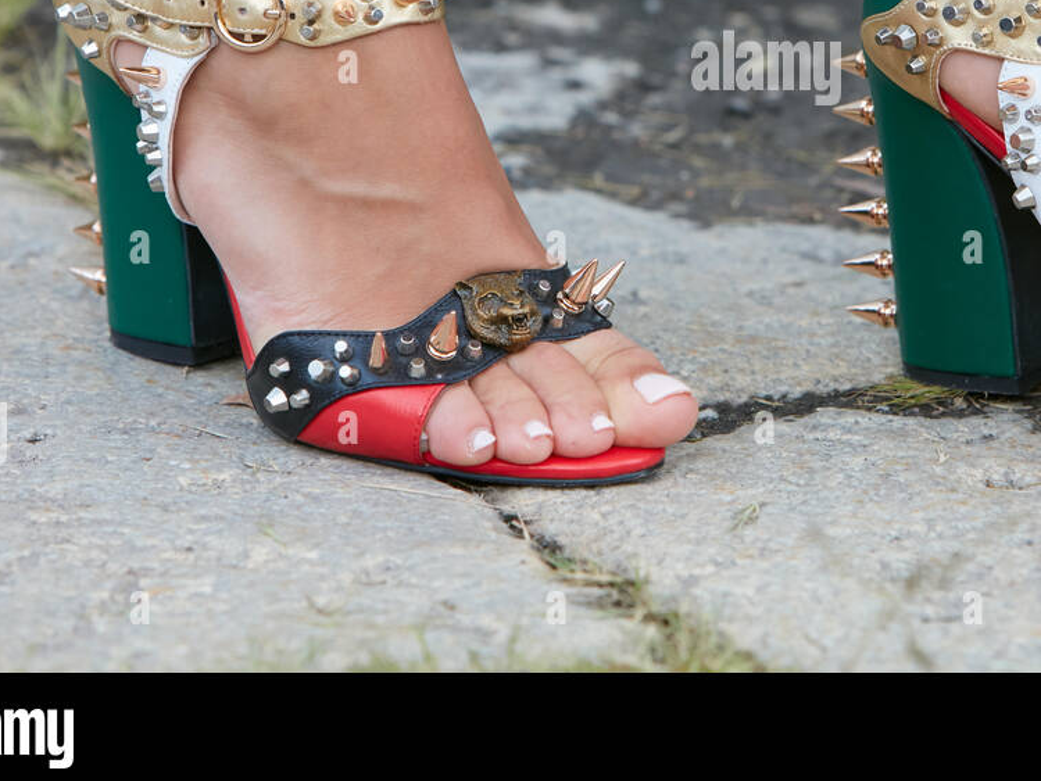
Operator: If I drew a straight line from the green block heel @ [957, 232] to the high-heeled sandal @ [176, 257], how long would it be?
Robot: approximately 23.5cm
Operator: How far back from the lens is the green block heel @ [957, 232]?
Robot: approximately 79.9cm
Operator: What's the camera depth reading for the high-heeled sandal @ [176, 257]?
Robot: approximately 81.0cm
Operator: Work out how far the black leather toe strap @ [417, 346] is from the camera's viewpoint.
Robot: approximately 75.1cm
